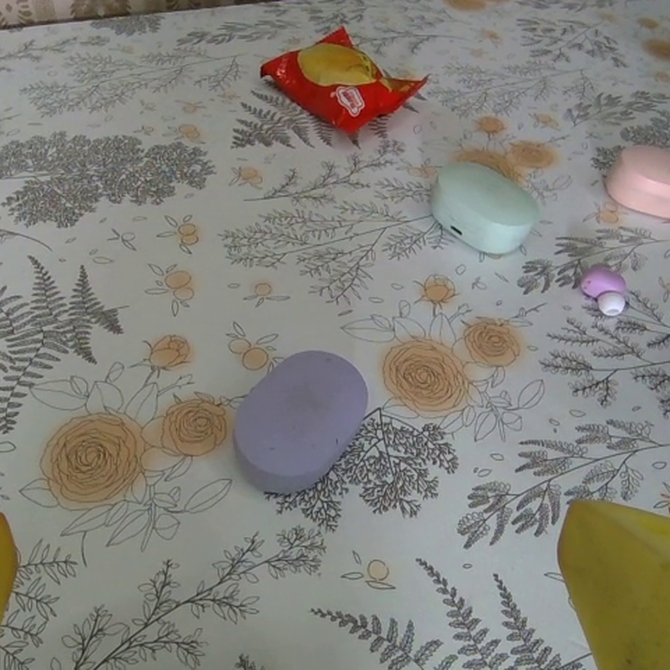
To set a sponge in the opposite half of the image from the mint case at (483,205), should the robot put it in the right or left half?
Left

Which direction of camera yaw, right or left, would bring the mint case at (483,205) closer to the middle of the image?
Right

